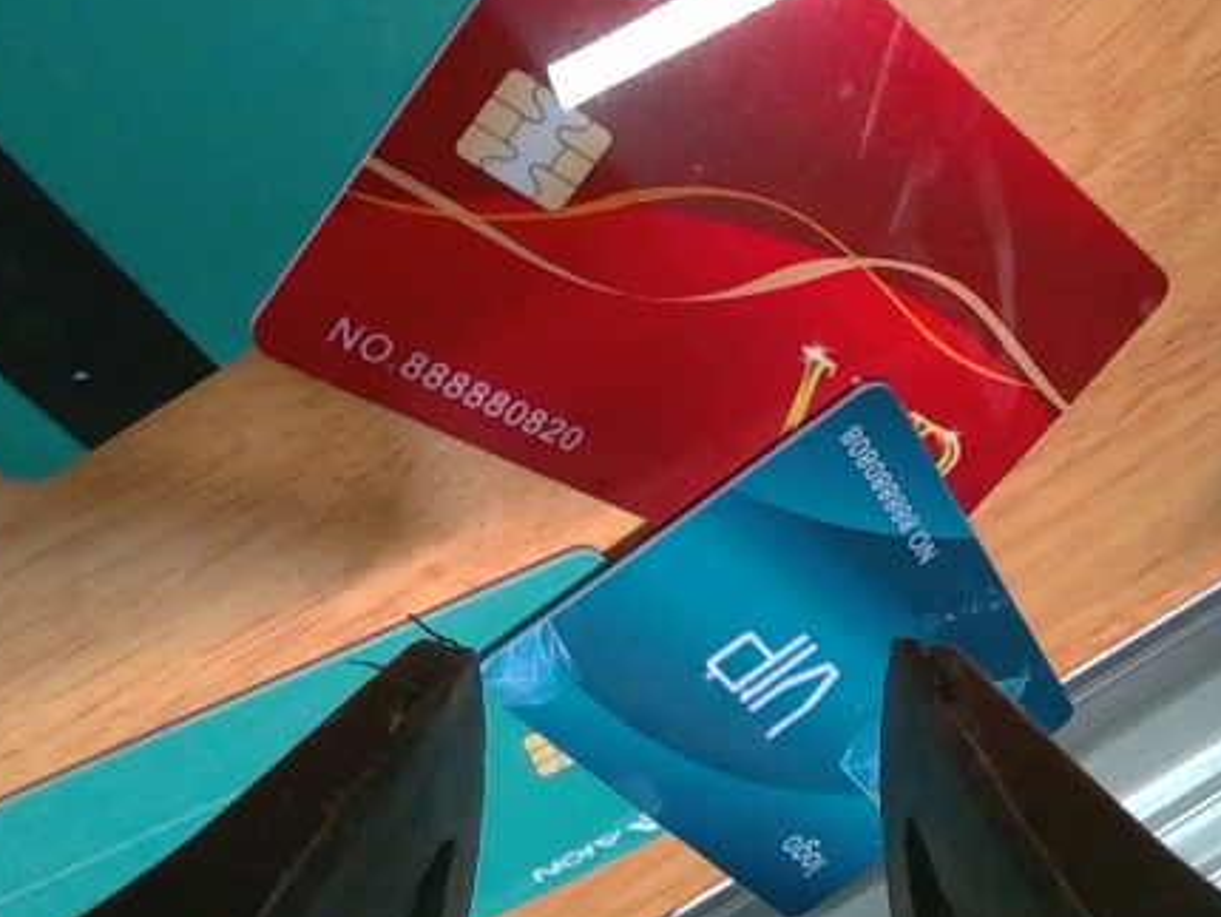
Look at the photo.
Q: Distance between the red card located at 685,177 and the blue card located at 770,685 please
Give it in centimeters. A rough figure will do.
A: 7 centimetres
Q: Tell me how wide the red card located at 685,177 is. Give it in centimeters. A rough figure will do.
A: 5 centimetres
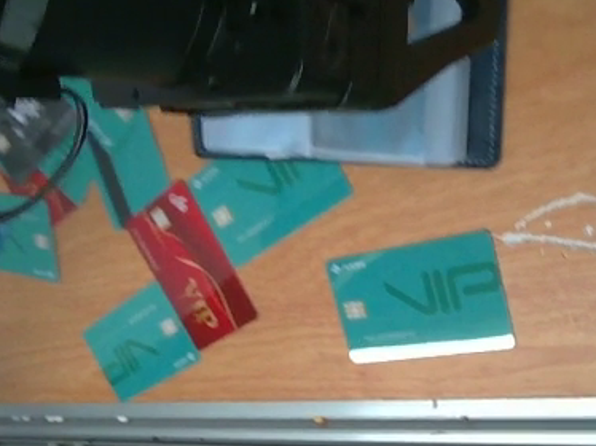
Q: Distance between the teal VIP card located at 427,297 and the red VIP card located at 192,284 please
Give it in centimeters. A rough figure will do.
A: 14 centimetres
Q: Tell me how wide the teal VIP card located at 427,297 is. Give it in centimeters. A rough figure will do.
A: 5 centimetres
